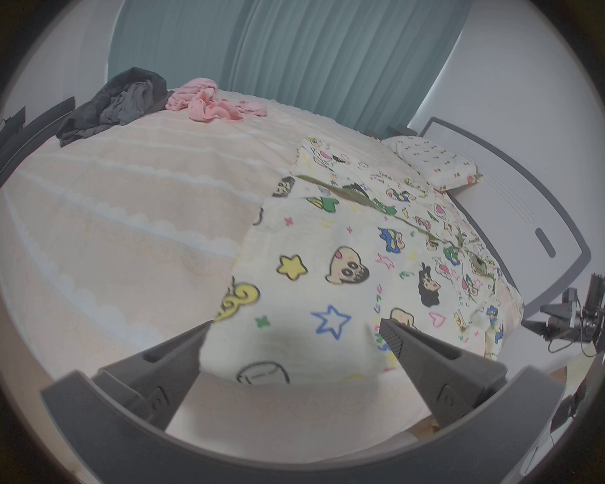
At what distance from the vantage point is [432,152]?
31.08 inches

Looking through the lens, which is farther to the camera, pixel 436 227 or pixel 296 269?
pixel 436 227

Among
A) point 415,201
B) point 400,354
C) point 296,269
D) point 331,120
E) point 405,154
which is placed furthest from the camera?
point 331,120

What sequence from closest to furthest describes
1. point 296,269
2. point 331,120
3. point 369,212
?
1. point 296,269
2. point 369,212
3. point 331,120

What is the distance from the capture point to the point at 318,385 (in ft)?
0.252

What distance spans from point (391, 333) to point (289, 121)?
23.34 inches

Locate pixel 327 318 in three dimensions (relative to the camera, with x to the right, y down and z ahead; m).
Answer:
(0.018, 0.052, 0.105)

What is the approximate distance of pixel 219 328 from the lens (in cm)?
8.0

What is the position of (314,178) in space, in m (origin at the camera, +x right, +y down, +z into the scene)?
(0.019, -0.087, 0.217)

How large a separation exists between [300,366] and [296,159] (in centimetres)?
26.0

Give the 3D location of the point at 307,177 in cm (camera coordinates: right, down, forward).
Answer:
(0.9, -8.9, 21.6)

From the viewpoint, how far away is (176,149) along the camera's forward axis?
0.187 meters

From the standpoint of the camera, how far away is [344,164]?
12.41 inches

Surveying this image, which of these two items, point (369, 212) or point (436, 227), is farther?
point (436, 227)

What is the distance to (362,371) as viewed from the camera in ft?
0.287

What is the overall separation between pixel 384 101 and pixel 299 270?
184.8 centimetres

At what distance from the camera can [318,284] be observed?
120 mm

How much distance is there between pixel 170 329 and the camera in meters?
0.070

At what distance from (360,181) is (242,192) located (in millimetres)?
216

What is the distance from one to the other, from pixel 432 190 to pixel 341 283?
0.854 metres

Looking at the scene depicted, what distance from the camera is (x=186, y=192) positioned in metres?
0.139

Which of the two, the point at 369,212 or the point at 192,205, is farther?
the point at 369,212

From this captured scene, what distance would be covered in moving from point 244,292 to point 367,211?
0.174 m
